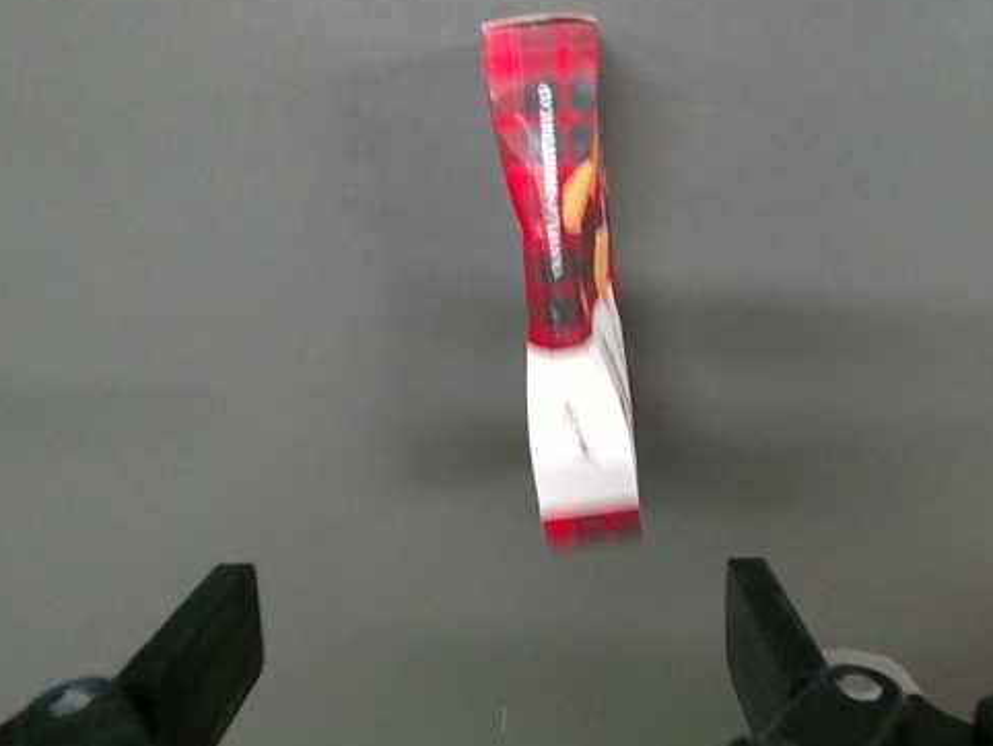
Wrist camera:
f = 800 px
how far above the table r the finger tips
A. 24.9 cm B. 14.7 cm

A. 24.9 cm

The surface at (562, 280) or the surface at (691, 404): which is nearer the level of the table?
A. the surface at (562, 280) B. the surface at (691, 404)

B. the surface at (691, 404)

